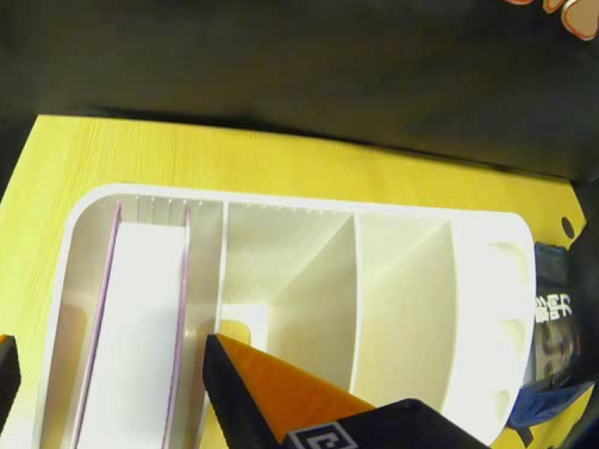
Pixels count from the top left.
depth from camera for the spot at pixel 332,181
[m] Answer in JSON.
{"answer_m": 0.483}
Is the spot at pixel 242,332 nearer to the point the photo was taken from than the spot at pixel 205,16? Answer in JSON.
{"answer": false}
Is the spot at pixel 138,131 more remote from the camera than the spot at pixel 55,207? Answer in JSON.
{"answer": true}
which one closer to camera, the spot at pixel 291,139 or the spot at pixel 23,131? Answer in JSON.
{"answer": "spot at pixel 23,131"}
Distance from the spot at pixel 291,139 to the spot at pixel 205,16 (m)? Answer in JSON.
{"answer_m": 0.235}
